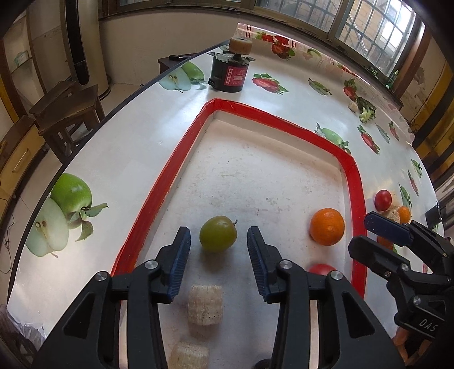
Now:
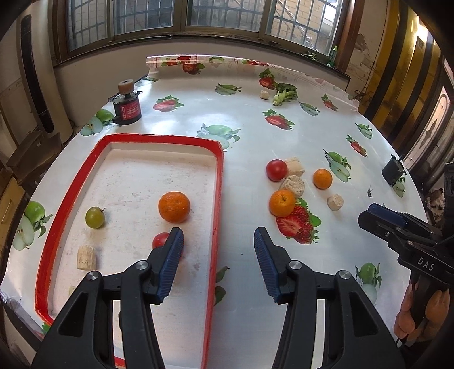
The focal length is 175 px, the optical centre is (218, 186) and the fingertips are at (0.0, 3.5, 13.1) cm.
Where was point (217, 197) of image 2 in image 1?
[359, 223]
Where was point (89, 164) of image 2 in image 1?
[192, 134]
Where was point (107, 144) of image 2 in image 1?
[214, 111]
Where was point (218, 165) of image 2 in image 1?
[351, 183]
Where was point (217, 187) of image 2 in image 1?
[355, 211]
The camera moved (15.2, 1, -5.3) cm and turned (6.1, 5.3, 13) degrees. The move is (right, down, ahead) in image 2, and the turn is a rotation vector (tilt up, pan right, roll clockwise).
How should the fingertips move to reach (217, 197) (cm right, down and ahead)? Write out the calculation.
In image 1: (359, 223)
Lens distortion: too large to triangulate
Depth by eye ≈ 20.2 cm
Right of the camera ≈ 0.0 cm
Down from the camera ≈ 1.4 cm
From the fingertips = (right, down, depth) − fingertips = (0.0, 1.4, 20.2) − (0.0, 3.5, 13.1) = (0.0, -2.1, 7.1) cm
Would closing now pinch that exact spot? no
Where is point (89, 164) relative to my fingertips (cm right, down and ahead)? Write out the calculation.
In image 1: (192, 134)
Lens distortion: too large to triangulate
Depth by eye ≈ 21.6 cm
Right of the camera ≈ -20.0 cm
Down from the camera ≈ -3.4 cm
From the fingertips = (right, down, depth) − fingertips = (-20.0, -3.4, 21.6) − (0.0, 3.5, 13.1) = (-20.0, -6.9, 8.5) cm
Would closing now pinch that exact spot? no
